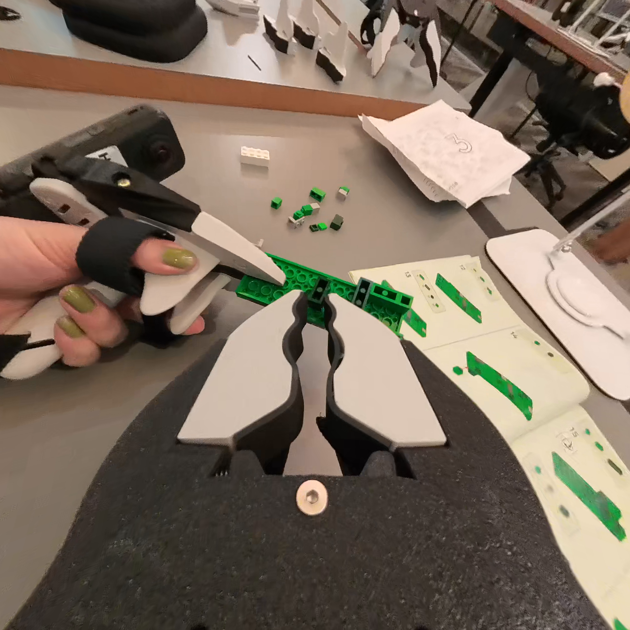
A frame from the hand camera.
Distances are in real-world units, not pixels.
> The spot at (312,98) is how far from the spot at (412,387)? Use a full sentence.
The spot at (412,387) and the spot at (312,98) sit about 46.5 cm from each other.
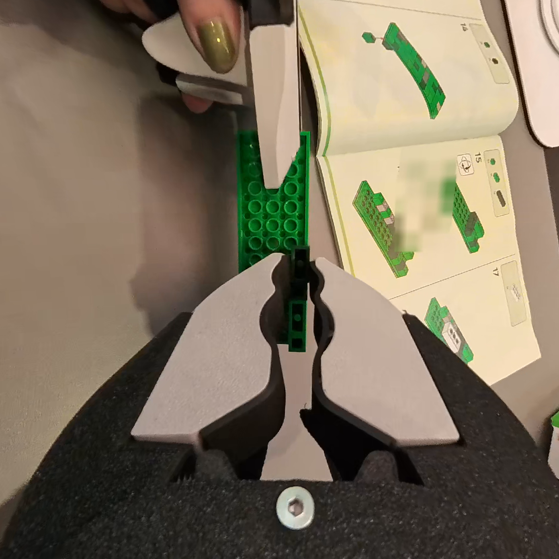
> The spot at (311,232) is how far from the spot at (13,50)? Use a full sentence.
The spot at (13,50) and the spot at (311,232) sit about 16.4 cm from each other.
